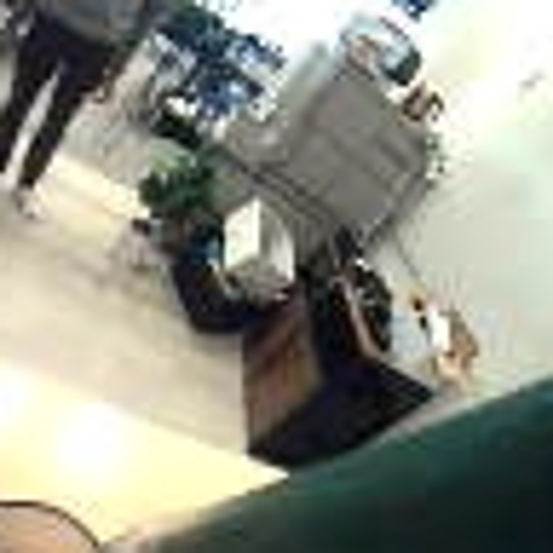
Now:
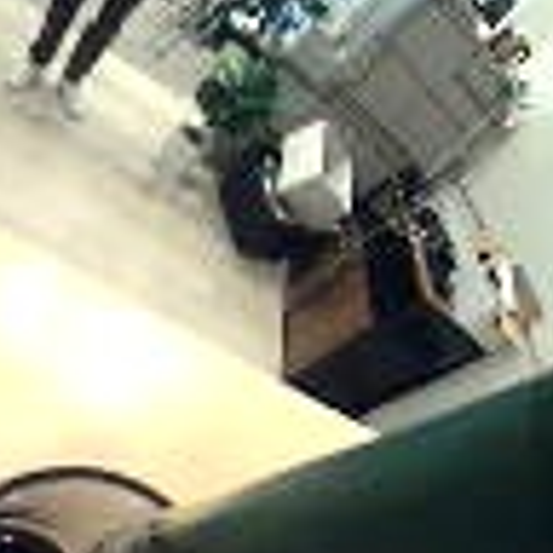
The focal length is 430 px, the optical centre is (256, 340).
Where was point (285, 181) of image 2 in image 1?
[230, 259]
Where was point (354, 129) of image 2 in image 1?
[288, 203]
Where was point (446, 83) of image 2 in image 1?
[369, 148]
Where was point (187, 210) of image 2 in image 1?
[141, 297]
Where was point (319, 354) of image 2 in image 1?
[278, 418]
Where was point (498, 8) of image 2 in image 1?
[406, 71]
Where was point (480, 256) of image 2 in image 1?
[415, 305]
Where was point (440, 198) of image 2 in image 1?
[376, 256]
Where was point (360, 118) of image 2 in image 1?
[292, 192]
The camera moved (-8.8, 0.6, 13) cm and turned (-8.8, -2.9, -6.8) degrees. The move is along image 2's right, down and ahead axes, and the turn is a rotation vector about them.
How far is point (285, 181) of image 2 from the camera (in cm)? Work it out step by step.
Same point in image 1: (230, 259)
Lens distortion: too large to triangulate
Depth by eye ≈ 180.1 cm
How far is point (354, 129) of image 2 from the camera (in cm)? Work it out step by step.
Same point in image 1: (288, 203)
Lens distortion: too large to triangulate
Depth by eye ≈ 195.2 cm
